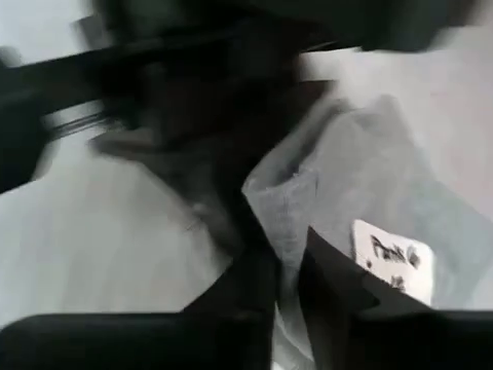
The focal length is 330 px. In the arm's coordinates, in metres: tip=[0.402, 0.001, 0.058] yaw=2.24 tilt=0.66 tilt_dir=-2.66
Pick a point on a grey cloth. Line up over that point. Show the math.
Grey cloth: pixel (344, 174)
Spot straight below the gripper: (256, 256)
Gap right in the picture ≈ 0.046 m
Gap up in the picture ≈ 0.042 m
Picture right, in the arm's axes = (cos(yaw), sin(yaw)) = (cos(2.24), sin(2.24)) = (-0.620, 0.784)
Picture up, in the arm's axes = (-sin(yaw), cos(yaw)) = (-0.784, -0.620)
Move = gap right × picture right + gap up × picture up = 0.046 × (-0.620, 0.784) + 0.042 × (-0.784, -0.620) = (-0.061, 0.010) m
New position = tip + move = (0.402, 0.001) + (-0.061, 0.010) = (0.341, 0.011) m
Length of the move = √((-0.061)² + 0.010²) = 0.062 m
Lined up before the move (within 0.02 m)? 0.062 ≥ 0.02, so no
